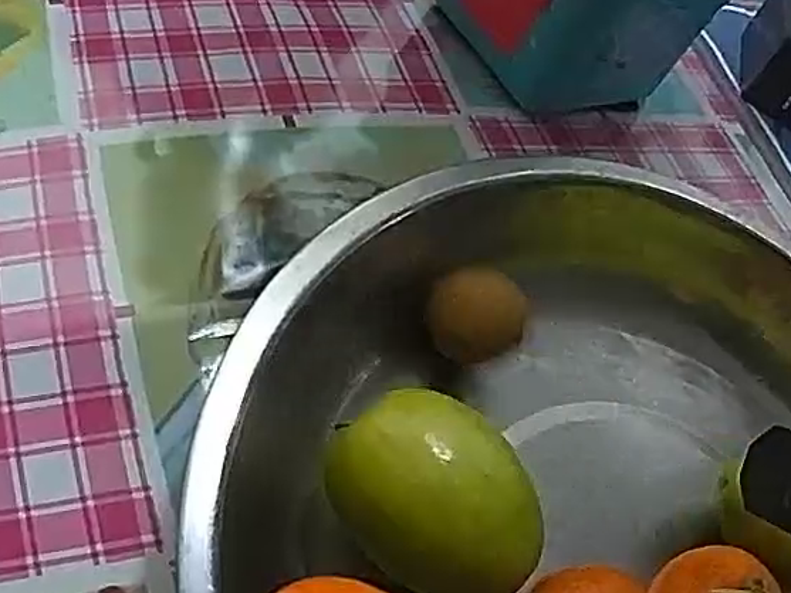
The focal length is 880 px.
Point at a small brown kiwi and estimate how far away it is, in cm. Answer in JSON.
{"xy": [473, 311], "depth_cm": 21.5}
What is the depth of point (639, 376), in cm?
24.1
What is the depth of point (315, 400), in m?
0.197
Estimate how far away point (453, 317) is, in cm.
21.6
